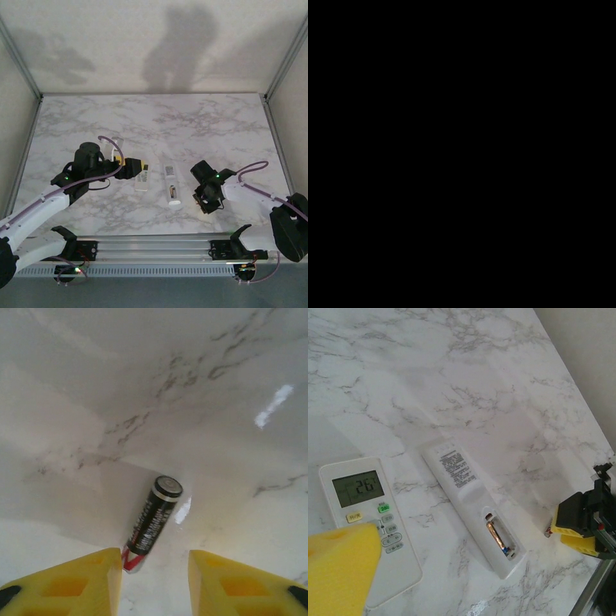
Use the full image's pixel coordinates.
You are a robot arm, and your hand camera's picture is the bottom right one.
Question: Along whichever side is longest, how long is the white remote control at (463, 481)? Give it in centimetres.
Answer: Approximately 18.0 centimetres.

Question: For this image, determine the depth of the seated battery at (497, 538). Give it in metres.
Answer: The camera is 0.301 metres from the seated battery at (497, 538).

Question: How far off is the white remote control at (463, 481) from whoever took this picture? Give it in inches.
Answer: The depth is 11.9 inches.

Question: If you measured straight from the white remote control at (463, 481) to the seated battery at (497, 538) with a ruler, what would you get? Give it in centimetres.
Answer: It's about 8.0 centimetres.

